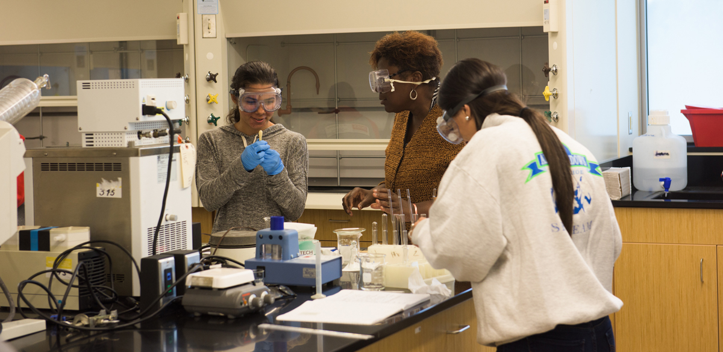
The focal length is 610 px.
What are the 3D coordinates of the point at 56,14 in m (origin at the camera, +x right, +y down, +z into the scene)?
(-1.96, -1.04, 3.94)

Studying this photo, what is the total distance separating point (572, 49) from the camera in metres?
2.94

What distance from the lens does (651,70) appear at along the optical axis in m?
3.81

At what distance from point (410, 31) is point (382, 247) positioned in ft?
3.04

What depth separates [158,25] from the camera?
378 cm

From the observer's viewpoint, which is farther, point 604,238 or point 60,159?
point 60,159

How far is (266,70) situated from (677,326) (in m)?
2.19

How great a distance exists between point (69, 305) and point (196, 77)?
240 cm

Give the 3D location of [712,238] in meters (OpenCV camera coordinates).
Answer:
(1.58, 0.28, 2.75)

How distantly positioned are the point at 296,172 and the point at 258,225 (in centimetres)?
25

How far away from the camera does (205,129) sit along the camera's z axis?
357 centimetres

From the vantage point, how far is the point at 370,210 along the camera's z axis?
348cm

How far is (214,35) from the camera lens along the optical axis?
360 cm

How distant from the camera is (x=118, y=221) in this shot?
1.49 meters

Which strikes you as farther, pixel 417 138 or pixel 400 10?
pixel 400 10

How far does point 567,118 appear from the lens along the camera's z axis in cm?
290

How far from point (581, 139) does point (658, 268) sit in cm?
70

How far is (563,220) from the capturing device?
4.01 ft

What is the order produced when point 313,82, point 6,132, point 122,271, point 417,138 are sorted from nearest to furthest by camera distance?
point 6,132
point 122,271
point 417,138
point 313,82

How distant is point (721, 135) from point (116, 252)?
3.19 m

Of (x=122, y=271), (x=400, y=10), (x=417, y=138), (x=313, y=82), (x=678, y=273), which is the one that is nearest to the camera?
(x=122, y=271)

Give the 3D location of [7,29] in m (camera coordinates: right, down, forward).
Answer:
(-2.34, -0.97, 4.05)
